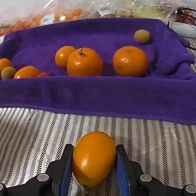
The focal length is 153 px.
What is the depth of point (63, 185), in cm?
7.6
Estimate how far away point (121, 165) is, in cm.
9.4
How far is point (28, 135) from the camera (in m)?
0.152
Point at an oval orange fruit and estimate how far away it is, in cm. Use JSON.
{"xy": [94, 158], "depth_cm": 9.6}
